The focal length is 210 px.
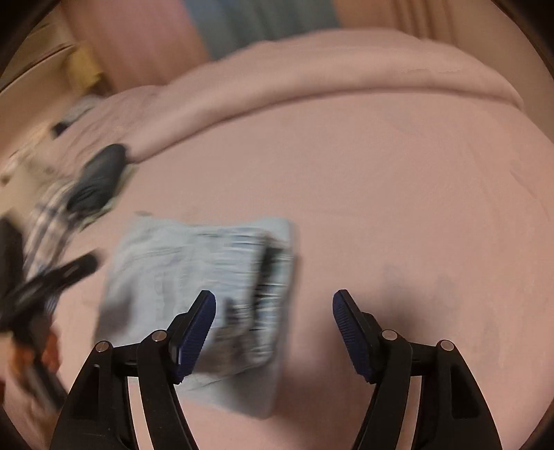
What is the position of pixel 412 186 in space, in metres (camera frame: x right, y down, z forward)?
(0.137, -0.048, 0.174)

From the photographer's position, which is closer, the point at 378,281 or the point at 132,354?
the point at 132,354

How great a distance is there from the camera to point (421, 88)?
0.276 metres

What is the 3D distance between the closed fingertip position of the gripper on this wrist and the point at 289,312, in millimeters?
32

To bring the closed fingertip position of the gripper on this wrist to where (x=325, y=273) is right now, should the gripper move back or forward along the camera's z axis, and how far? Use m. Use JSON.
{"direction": "forward", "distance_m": 0.031}

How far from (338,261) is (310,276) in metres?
0.025

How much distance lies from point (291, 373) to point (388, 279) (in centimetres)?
9.6

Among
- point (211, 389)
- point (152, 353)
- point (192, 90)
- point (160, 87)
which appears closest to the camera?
point (152, 353)

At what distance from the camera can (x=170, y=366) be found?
0.198ft

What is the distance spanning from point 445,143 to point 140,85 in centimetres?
154.6

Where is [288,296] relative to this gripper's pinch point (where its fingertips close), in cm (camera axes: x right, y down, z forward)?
(0.9, 1.1, 2.9)

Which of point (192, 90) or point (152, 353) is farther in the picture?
point (192, 90)

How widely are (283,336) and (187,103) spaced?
541mm

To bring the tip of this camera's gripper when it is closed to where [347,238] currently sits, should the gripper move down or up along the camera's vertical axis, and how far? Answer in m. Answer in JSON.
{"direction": "up", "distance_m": 0.034}

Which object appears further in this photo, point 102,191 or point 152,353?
point 102,191

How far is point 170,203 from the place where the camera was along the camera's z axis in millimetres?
307

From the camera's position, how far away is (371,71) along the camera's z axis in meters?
0.290

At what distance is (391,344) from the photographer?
0.209ft

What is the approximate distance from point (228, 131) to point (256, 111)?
0.081 metres

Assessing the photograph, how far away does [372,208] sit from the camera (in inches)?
7.02

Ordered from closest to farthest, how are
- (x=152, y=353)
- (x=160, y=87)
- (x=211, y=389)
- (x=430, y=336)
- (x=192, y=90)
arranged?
(x=152, y=353) < (x=430, y=336) < (x=211, y=389) < (x=192, y=90) < (x=160, y=87)

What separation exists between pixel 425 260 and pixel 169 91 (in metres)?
1.122

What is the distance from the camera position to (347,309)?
3.59 inches

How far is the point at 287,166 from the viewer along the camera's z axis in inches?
9.97

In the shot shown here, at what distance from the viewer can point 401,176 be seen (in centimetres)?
18.5

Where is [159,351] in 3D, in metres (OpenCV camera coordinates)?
(-0.043, 0.043, 0.062)

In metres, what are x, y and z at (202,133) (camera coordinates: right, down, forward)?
(-0.170, -0.239, 0.439)
